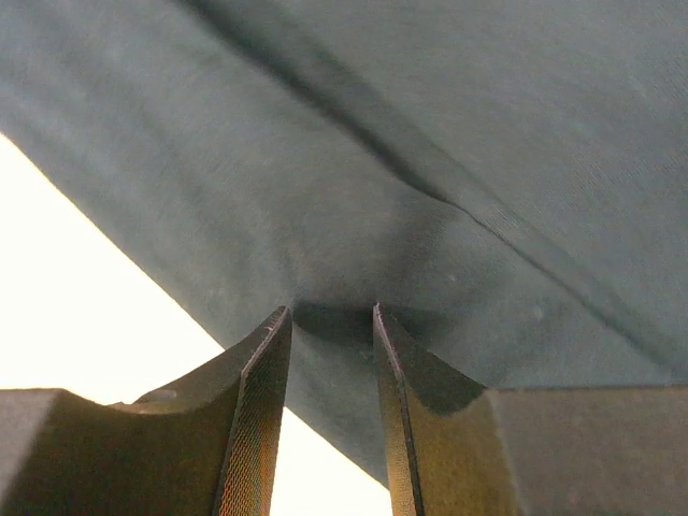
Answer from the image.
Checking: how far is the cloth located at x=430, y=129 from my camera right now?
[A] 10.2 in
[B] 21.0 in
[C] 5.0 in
C
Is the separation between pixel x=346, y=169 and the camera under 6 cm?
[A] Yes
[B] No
B
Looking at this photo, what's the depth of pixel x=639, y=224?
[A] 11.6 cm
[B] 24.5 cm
A
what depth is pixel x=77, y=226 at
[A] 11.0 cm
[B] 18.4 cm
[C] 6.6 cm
B
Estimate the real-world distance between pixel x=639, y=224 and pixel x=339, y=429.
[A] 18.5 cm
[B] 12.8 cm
B
